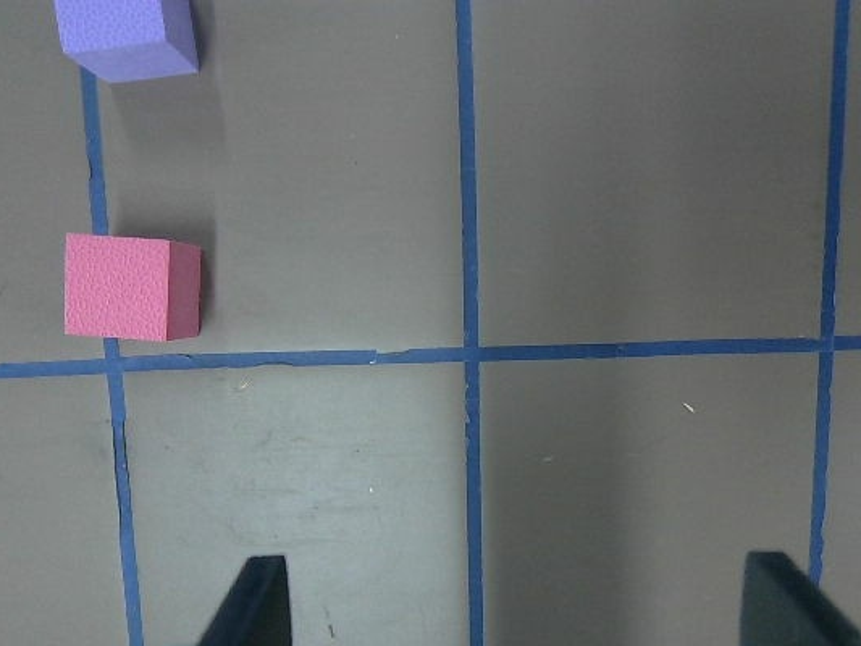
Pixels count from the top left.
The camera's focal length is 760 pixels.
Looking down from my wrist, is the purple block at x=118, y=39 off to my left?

yes

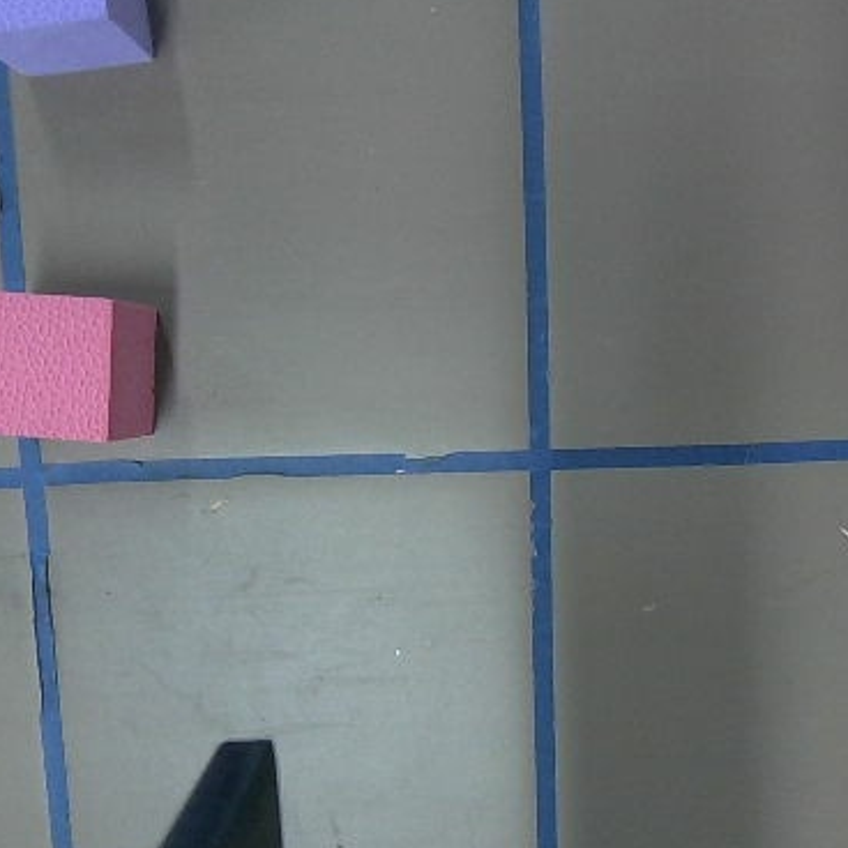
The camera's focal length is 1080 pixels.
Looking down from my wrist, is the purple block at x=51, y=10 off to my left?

yes

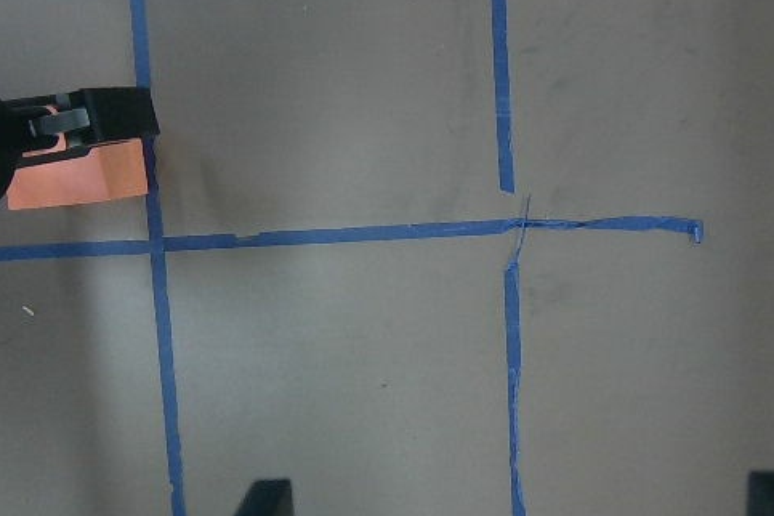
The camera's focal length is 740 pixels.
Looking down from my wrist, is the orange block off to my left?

yes

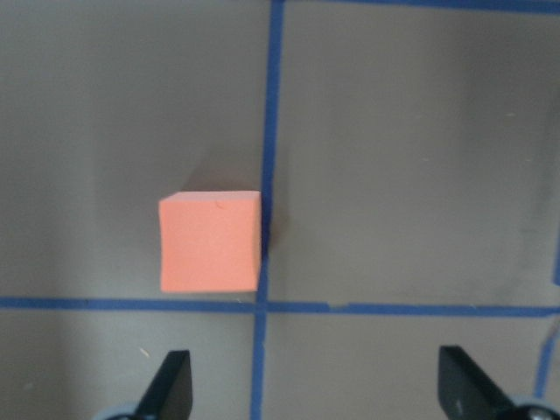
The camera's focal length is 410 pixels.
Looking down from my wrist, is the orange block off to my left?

yes

